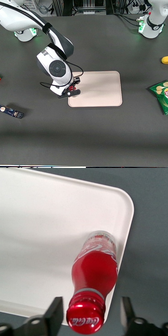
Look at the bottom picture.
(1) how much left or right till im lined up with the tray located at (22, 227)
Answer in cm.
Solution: 12.5 centimetres left
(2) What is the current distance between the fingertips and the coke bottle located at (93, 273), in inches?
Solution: 1.1 inches
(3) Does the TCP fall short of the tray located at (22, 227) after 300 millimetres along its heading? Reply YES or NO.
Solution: NO
